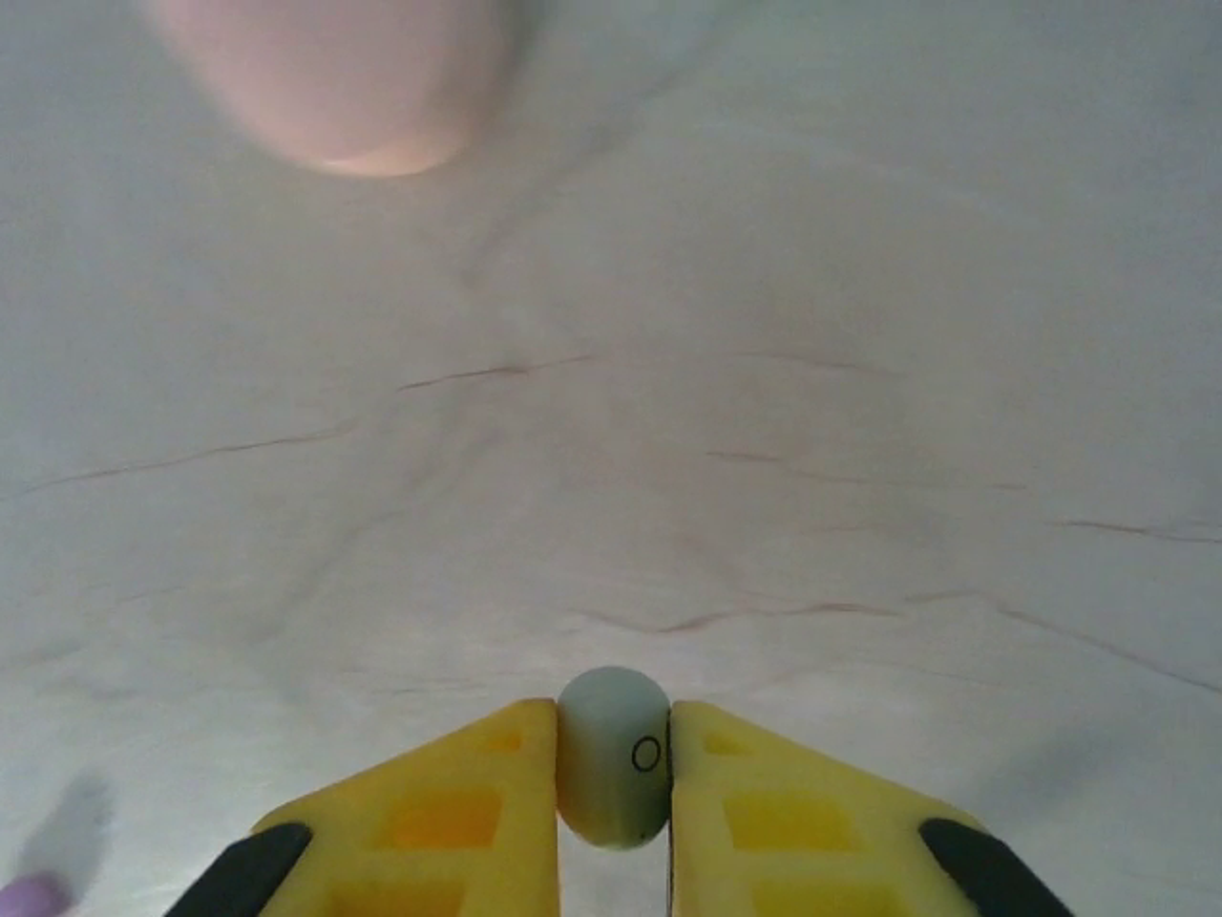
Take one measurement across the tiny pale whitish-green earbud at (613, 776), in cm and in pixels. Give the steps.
Actual size ≈ 2.0 cm
Edge pixels: (613, 667), (613, 847)
Size in pixels = 847 - 667 = 180 px
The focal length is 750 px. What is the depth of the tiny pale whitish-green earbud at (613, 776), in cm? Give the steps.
Distance = focal length × actual size / size in pixels = 750 × 2.0 / 180 = 8.3 cm
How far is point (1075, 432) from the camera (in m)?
0.109
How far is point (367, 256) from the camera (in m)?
0.131
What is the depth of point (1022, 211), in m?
0.104
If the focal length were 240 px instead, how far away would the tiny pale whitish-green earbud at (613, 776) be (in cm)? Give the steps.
Distance = focal length × actual size / size in pixels = 240 × 2.0 / 180 = 2.7 cm
